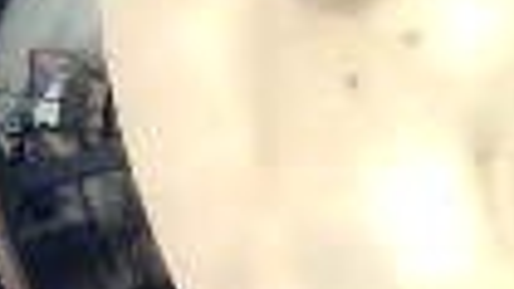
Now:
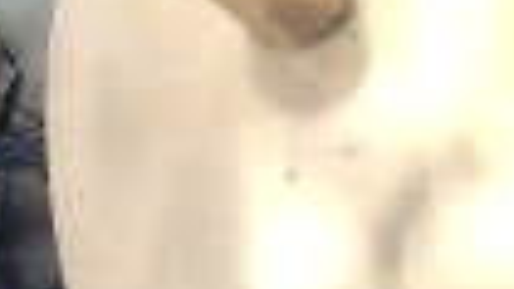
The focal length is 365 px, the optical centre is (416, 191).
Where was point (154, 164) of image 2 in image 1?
[218, 107]
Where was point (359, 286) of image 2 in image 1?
[450, 194]
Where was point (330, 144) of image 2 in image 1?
[386, 38]
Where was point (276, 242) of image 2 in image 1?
[351, 159]
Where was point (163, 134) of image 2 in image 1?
[221, 76]
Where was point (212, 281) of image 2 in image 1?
[295, 214]
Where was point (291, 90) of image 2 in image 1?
out of view
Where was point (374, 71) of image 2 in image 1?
out of view
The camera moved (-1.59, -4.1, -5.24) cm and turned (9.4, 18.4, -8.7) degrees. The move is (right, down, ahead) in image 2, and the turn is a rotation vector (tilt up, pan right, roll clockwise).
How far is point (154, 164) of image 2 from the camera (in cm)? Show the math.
Same point in image 1: (218, 107)
Lens distortion: too large to triangulate
Depth ≈ 30.9 cm
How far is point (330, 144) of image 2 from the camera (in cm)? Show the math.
Same point in image 1: (386, 38)
Lens distortion: too large to triangulate
Depth ≈ 31.6 cm
